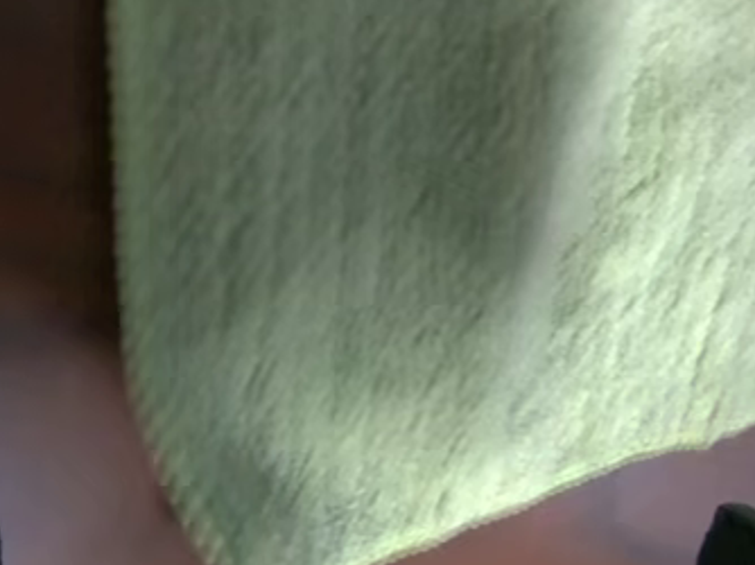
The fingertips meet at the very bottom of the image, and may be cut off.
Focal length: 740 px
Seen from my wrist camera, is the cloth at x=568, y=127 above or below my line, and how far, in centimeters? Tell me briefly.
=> It's 3.8cm up.
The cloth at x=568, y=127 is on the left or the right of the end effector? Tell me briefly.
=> right
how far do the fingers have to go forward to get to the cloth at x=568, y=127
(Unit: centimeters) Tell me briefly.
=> Around 6.4cm forward.
